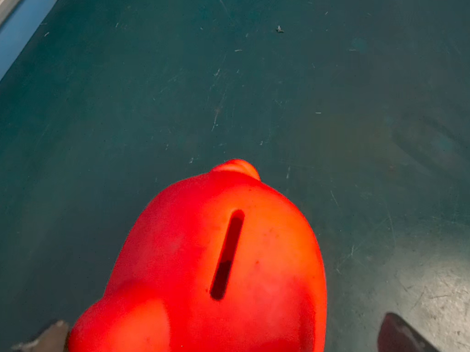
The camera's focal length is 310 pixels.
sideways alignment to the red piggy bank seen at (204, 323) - 0.2 inches left
